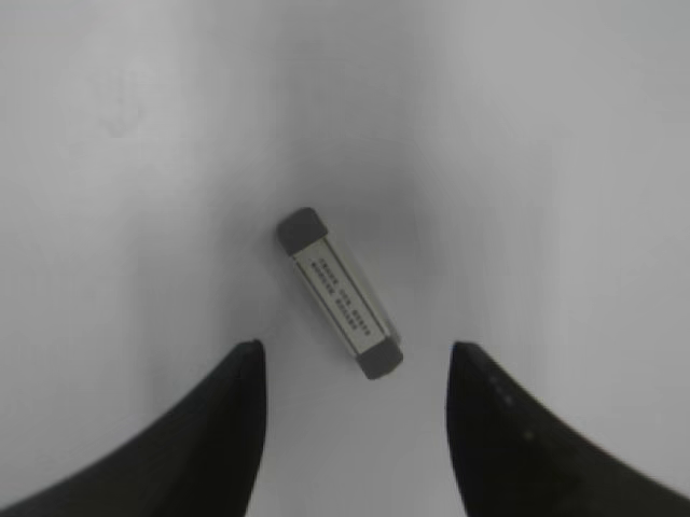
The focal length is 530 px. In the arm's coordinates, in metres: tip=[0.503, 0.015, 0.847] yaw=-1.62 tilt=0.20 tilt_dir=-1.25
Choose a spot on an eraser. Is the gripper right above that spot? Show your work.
Eraser: at (327, 268)
Where the gripper would land: (317, 285)
Gap right in the picture ≈ 0.004 m
Gap up in the picture ≈ 0.006 m
Picture right, in the arm's axes = (cos(yaw), sin(yaw)) = (cos(-1.62), sin(-1.62)) = (-0.049, -0.999)
Picture up, in the arm's axes = (-sin(yaw), cos(yaw)) = (0.999, -0.049)
Move = gap right × picture right + gap up × picture up = 0.004 × (-0.049, -0.999) + 0.006 × (0.999, -0.049) = (0.006, -0.004) m
New position = tip + move = (0.503, 0.015) + (0.006, -0.004) = (0.509, 0.011) m
Length of the move = √(0.006² + (-0.004)²) = 0.007 m
Lined up (within 0.02 m)? 0.007 < 0.02, so yes
